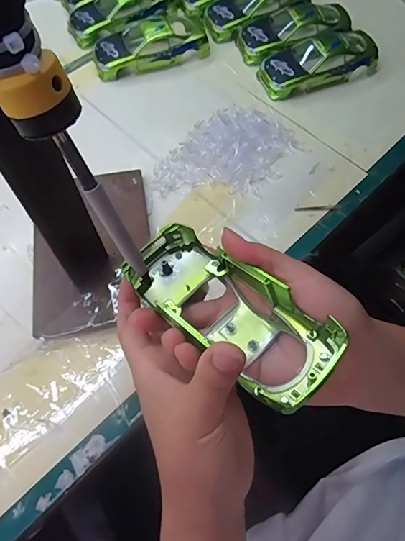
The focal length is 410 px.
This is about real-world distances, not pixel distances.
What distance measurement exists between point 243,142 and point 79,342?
0.796ft

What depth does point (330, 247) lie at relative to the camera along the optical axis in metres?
0.70

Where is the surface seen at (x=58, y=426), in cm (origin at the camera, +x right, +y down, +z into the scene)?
(-10.5, 11.4, 29.8)

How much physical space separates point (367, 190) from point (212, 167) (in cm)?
15.0

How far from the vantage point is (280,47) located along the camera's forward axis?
1.500 feet

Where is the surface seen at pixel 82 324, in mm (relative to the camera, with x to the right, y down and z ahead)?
(-94, 43, 322)

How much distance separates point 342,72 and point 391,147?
97 mm

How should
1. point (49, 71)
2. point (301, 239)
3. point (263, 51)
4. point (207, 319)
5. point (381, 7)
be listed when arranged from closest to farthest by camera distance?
point (49, 71)
point (207, 319)
point (301, 239)
point (263, 51)
point (381, 7)

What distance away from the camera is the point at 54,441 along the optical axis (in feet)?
0.96

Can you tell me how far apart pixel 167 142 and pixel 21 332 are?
0.23 metres

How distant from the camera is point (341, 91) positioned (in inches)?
17.84

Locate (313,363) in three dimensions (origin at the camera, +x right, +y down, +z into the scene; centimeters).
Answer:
(5.7, 4.8, 20.9)

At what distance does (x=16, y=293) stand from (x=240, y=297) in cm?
20.5

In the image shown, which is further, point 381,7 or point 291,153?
point 381,7

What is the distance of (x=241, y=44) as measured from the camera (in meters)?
0.47

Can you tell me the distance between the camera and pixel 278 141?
41.0 cm

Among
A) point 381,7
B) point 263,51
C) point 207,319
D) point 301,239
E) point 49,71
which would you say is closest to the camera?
point 49,71

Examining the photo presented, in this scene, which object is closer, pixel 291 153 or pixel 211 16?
pixel 291 153

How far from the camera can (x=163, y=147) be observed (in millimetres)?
413

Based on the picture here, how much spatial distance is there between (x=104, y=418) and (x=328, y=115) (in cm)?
36.8

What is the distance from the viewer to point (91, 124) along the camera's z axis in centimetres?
42.3

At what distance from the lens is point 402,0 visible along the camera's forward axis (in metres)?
0.51

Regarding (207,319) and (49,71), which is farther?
(207,319)
